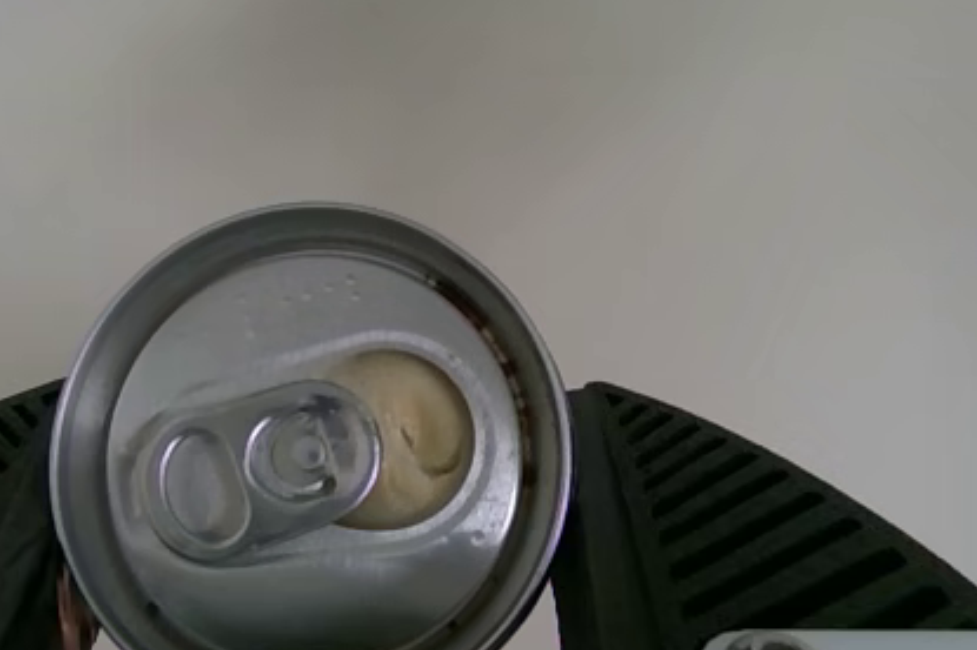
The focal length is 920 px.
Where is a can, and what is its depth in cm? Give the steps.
Pixel: (314, 441)
Edges: (130, 284), (494, 649)
Size in the image = √((494 − 130)² + (649 − 284)²) = 515 px
Real size ≈ 5.9 cm
Distance from the camera = focal length × real size ÷ size in the image = 920 × 5.9 ÷ 515 = 10.5 cm
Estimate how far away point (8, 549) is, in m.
0.090
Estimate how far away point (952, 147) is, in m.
0.321
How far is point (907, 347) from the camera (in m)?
0.300
